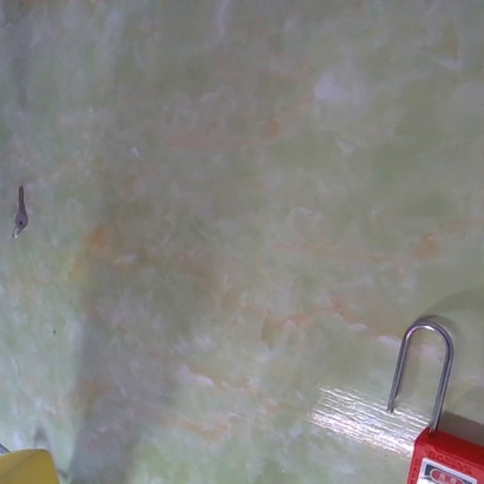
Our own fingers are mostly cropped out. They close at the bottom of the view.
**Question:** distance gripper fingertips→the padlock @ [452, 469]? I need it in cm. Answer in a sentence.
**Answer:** Measured at the fingertips, my distance to the padlock @ [452, 469] is 16.9 centimetres.

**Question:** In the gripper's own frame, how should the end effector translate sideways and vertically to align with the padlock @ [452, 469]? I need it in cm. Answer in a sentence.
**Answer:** To center the padlock @ [452, 469] on the tool axis, the gripper moves 8.6 centimetres to the right and 10.7 centimetres down.

